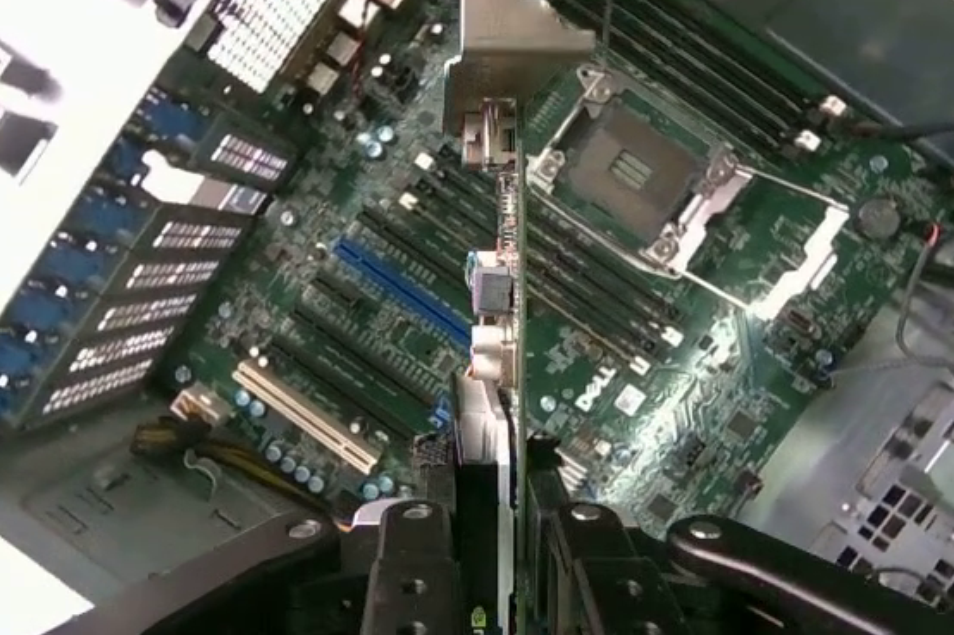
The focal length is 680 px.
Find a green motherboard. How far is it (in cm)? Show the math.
Position in the image: (667, 389)
Edges: (291, 113), (798, 416)
Apparent span = sqrt((798 - 291)^2 + (416 - 113)^2) = 591 px
Actual span ≈ 30.0 cm
Depth = focal length * actual span / apparent span = 680 * 30.0 / 591 = 34.5 cm
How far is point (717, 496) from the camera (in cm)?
34.4
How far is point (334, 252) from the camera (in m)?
0.345
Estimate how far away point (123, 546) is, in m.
0.246
